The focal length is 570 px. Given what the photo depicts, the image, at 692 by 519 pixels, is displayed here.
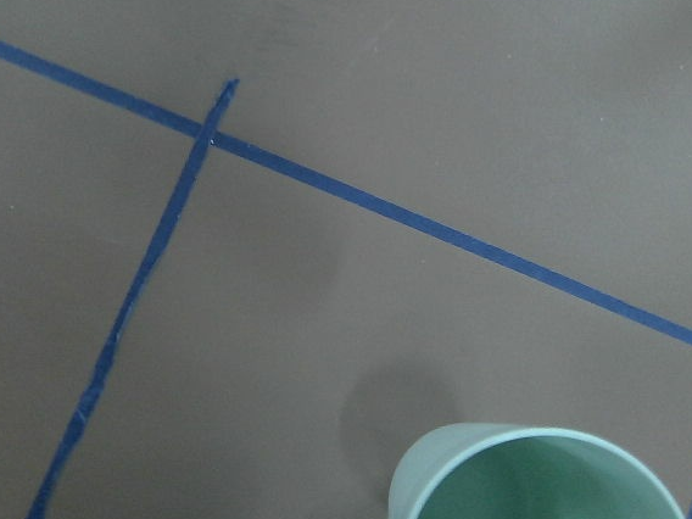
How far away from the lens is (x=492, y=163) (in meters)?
0.375

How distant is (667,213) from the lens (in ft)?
1.294

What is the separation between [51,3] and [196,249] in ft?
0.550

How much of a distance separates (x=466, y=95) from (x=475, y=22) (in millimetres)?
51

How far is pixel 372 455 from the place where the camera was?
351 millimetres

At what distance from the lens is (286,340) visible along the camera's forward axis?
34.6 cm

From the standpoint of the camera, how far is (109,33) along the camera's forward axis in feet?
1.116

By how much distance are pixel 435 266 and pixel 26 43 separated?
0.278m

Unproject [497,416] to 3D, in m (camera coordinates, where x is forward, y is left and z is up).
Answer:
(0.365, -0.098, -0.101)

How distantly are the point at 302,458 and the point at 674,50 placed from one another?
0.383m

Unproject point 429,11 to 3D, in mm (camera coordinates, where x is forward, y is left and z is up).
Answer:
(373, -55, 164)

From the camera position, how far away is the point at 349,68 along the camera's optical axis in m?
0.362

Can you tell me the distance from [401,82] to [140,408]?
0.257 m

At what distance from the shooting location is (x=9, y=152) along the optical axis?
1.076 ft

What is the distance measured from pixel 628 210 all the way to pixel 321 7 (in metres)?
0.248

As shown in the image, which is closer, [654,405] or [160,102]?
[160,102]

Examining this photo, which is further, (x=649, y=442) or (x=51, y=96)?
(x=649, y=442)

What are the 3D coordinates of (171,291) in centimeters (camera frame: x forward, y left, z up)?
(33.7, 10.3, -1.9)

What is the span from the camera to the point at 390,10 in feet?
1.211

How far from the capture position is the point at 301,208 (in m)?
0.352

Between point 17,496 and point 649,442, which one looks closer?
point 17,496
